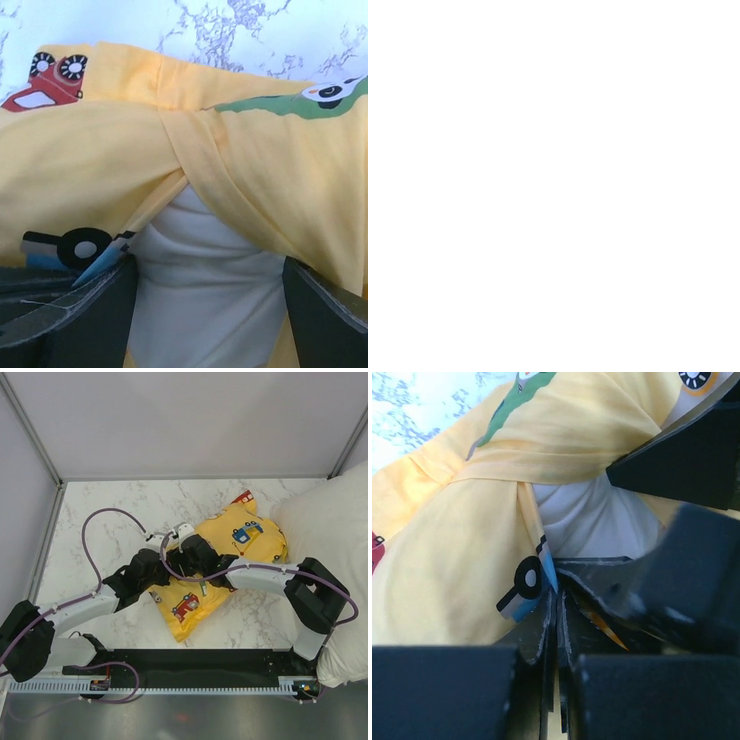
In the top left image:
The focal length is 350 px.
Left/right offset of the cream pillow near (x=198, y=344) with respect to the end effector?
0.5 centimetres to the left, approximately.
